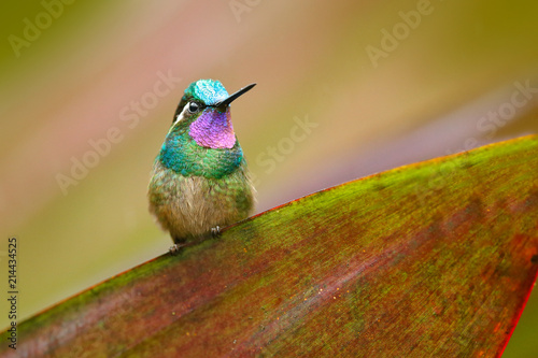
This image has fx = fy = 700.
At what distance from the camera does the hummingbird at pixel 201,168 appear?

26.1 cm

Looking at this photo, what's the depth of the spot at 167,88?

25.2 cm

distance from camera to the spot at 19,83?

22.9 cm

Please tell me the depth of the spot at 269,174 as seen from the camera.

23.8 cm

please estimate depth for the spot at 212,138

25.9 cm

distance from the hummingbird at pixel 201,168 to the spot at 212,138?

1.2 cm

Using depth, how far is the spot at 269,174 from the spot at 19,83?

8.7 cm

